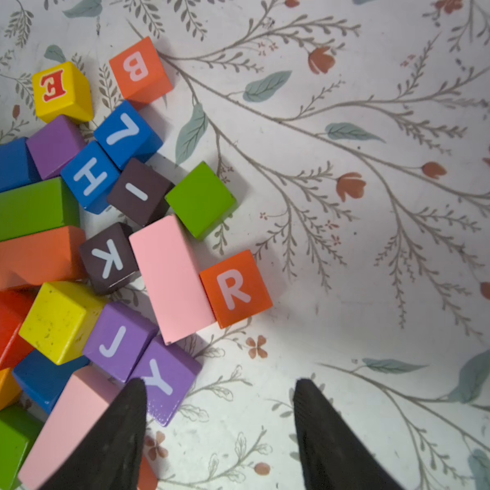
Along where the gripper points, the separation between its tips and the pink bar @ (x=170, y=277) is 6.2cm.
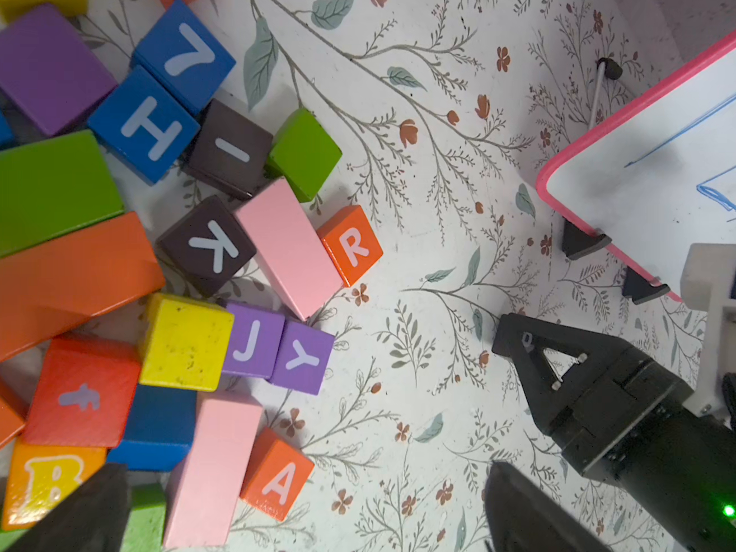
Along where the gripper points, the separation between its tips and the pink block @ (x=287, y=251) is 9.8cm.
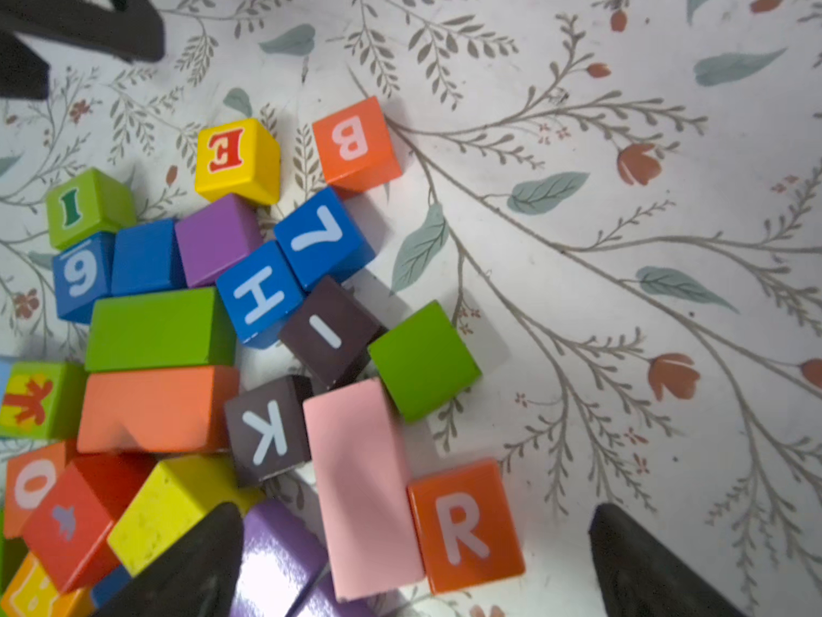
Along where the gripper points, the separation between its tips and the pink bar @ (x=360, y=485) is 2.2cm.
